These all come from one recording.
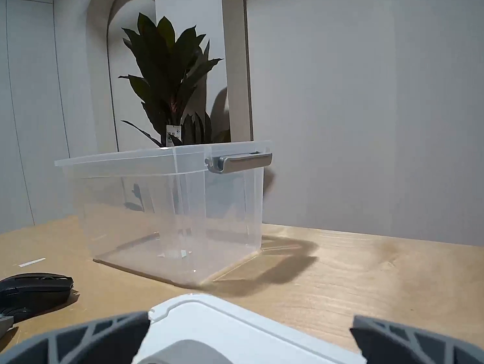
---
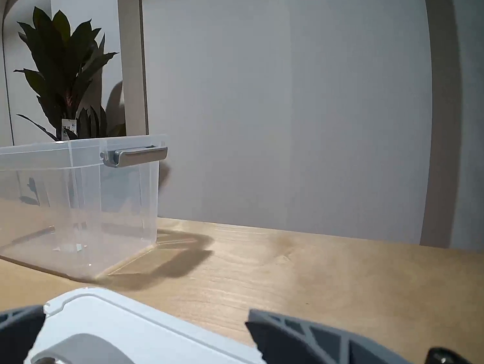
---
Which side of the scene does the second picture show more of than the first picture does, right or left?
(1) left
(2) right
2

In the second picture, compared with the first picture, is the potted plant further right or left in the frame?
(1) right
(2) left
2

